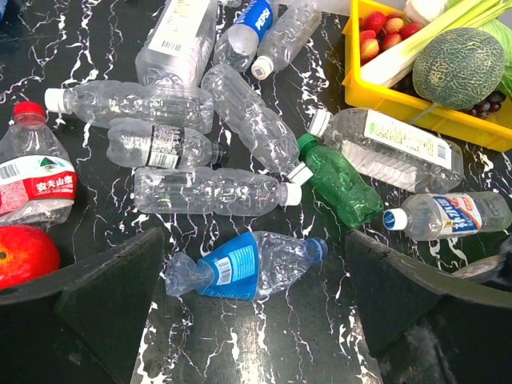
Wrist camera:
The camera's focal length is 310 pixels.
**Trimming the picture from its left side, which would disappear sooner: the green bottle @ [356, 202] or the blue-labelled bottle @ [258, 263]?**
the blue-labelled bottle

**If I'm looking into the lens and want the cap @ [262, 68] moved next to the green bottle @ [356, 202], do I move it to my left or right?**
left

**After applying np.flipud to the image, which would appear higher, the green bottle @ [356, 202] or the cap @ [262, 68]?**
the green bottle

